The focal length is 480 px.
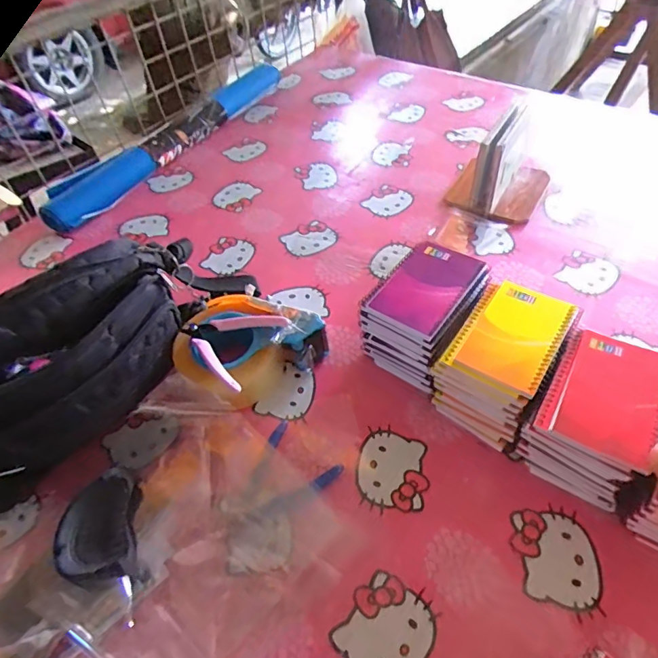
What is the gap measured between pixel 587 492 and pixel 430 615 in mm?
191

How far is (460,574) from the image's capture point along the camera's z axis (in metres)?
0.43

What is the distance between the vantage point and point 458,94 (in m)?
1.00

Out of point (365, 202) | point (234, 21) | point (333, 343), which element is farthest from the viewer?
point (234, 21)

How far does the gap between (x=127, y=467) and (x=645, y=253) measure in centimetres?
72.3

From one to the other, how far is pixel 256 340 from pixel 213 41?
0.80 m

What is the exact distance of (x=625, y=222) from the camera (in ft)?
2.37

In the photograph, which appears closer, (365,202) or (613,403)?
(613,403)

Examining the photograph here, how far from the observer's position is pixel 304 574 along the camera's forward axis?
435mm

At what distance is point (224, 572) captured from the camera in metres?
0.45

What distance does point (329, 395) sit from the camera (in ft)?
1.85

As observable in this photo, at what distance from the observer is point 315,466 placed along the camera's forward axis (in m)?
0.50

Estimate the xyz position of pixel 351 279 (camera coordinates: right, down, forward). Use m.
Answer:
(0.030, -0.068, 0.664)

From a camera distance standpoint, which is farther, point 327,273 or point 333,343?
point 327,273

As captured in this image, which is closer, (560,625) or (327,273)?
(560,625)

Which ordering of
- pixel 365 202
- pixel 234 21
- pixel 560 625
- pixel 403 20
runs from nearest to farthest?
1. pixel 560 625
2. pixel 365 202
3. pixel 234 21
4. pixel 403 20

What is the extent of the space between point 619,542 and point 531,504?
79mm

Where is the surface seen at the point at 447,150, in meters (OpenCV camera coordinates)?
(0.212, -0.320, 0.863)

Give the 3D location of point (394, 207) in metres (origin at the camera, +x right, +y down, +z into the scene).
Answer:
(0.107, -0.197, 0.784)

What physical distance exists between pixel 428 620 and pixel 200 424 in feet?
0.95

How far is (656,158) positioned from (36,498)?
1.05 metres

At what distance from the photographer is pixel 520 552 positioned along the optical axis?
17.24 inches

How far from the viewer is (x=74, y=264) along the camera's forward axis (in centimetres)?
49.1
